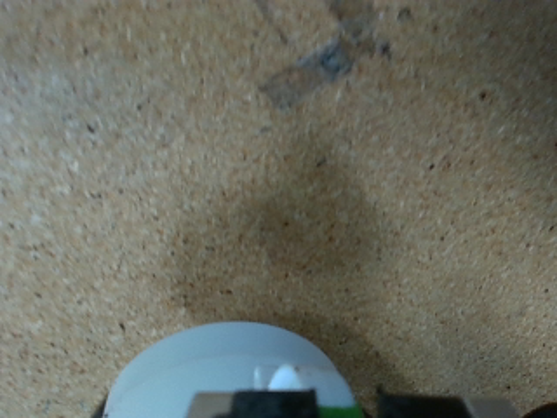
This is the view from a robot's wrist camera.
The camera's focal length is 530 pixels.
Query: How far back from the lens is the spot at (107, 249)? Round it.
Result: The spot at (107, 249) sits about 7 in away.
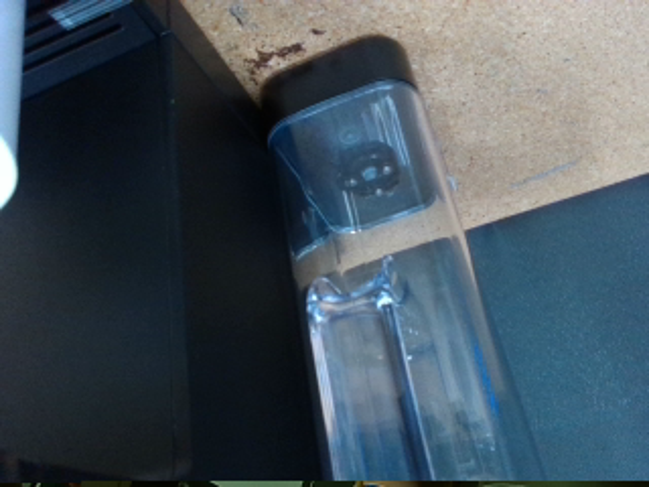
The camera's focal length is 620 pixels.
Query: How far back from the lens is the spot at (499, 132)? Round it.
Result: The spot at (499, 132) sits about 15 in away.
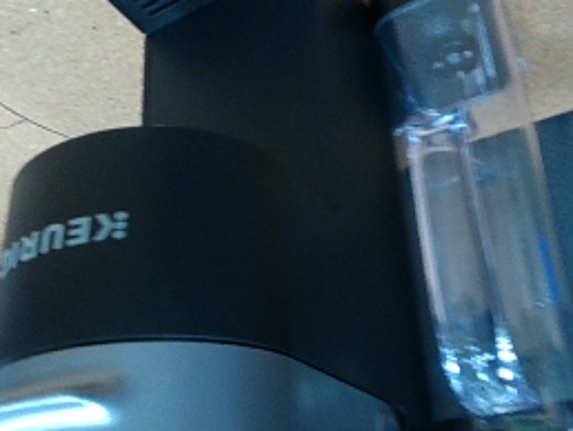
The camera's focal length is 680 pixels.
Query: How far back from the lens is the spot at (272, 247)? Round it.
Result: The spot at (272, 247) sits about 9 in away.
